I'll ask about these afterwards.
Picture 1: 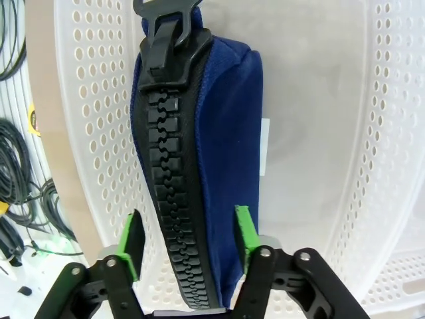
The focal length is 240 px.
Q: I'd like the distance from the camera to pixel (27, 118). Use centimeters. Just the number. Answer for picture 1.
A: 32.1
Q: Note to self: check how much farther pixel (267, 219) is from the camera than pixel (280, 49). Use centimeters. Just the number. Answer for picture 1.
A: 6.3
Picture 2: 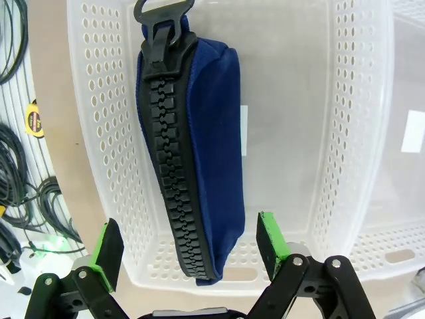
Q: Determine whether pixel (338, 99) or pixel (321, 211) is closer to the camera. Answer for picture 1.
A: pixel (338, 99)
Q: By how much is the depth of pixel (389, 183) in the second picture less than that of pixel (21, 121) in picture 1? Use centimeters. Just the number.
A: 12.9
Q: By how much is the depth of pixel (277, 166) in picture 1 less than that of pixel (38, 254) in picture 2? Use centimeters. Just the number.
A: 20.0
